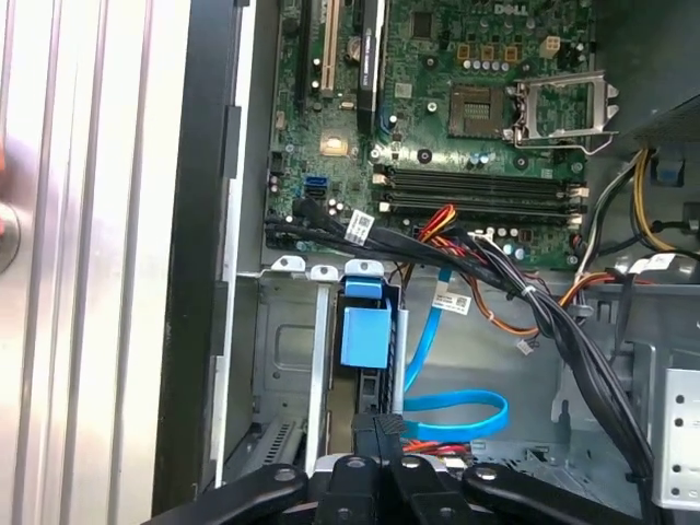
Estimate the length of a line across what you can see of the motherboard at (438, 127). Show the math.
Actual span ≈ 22.4 cm
Endpoints: (273, 119), (570, 134)
Apparent span = √((570 − 273)² + (134 − 119)²) = 297 px
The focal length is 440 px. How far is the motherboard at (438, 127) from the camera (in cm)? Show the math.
Depth = focal length × actual span ÷ apparent span = 440 × 22.4 ÷ 297 = 33.2 cm
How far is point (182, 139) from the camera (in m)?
0.18
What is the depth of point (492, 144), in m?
0.34
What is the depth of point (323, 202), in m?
0.34
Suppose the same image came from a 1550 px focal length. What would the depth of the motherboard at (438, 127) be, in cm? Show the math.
Depth = focal length × actual span ÷ apparent span = 1550 × 22.4 ÷ 297 = 116.9 cm
